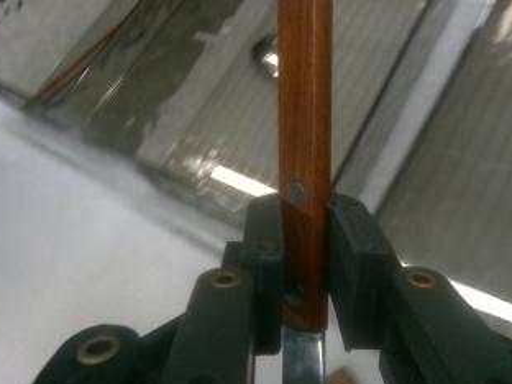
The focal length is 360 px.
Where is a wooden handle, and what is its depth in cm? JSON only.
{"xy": [306, 199], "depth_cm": 9.0}
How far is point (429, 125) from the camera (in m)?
0.246
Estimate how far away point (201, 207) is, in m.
0.260
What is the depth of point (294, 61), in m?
0.085
